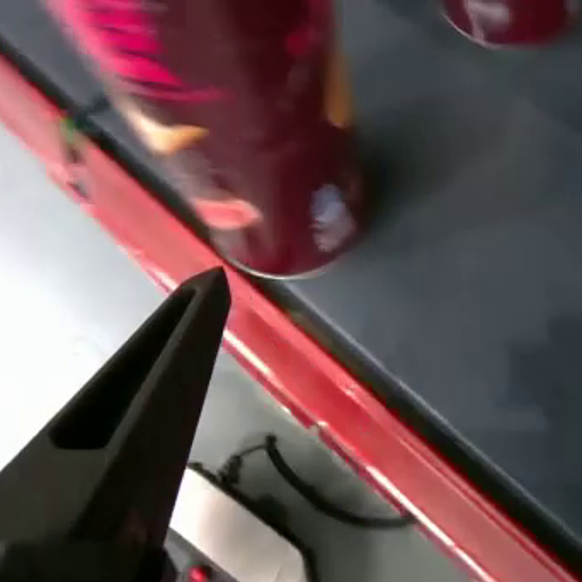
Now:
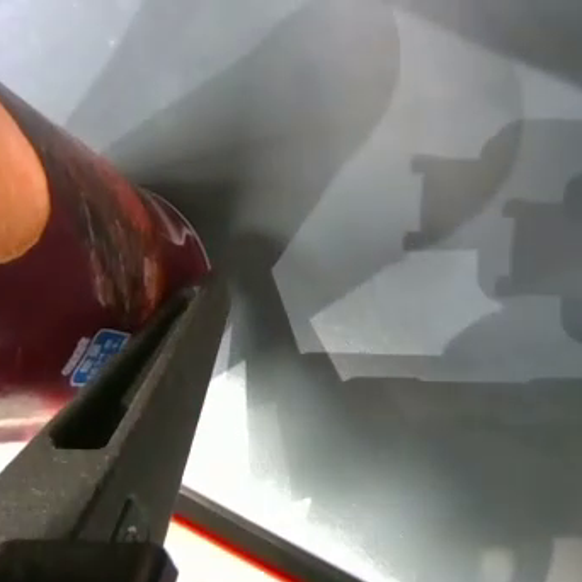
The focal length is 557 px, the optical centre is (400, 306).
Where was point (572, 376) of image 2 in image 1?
[557, 286]
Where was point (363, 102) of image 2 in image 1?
[466, 112]
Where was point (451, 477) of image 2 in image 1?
[469, 324]
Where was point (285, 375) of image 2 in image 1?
[382, 249]
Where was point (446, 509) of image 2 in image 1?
[461, 341]
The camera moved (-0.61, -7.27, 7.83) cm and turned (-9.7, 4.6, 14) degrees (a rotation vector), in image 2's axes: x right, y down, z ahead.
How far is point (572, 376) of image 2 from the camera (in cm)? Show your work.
Same point in image 1: (557, 286)
Lens distortion: small
Without the rotation = (557, 286) rotated by (9.7, -4.6, -14) degrees = (492, 160)
Disparity in y = 160 - 376 = -216 px
Pixels from centre = 160 - 306 = -146 px
Depth = (focal length · move down - pixels from centre · move ahead) / disparity = (557 · (-7.27) - (-146) · 7.83) / (-216) = (-4049.39 - (-1143.18)) / (-216) = -2906.21 / (-216) = 13.5 cm
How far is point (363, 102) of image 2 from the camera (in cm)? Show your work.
Same point in image 1: (466, 112)
Lens distortion: small
Without the rotation = (466, 112) rotated by (9.7, -4.6, -14) degrees = (360, -6)
Disparity in y = -6 - 102 = -108 px
Pixels from centre = -6 - 306 = -312 px
Depth = (focal length · move down - pixels from centre · move ahead) / disparity = (557 · (-7.27) - (-312) · 7.83) / (-108) = (-4049.39 - (-2442.96)) / (-108) = -1606.43 / (-108) = 14.9 cm
